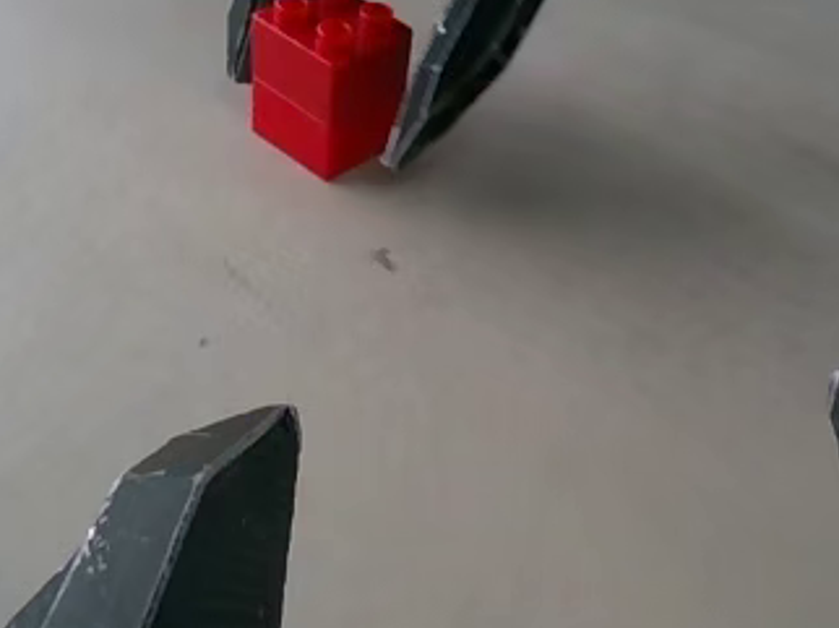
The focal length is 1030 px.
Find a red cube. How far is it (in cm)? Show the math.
Position in the image: (332, 53)
Edges: (254, 79), (405, 79)
Size in the image = 405 - 254 = 151 px
Physical size ~ 4.0 cm
Depth = focal length * physical size / size in the image = 1030 * 4.0 / 151 = 27.3 cm
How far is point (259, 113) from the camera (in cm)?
28.2
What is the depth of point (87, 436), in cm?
21.2
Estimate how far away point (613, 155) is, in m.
0.304
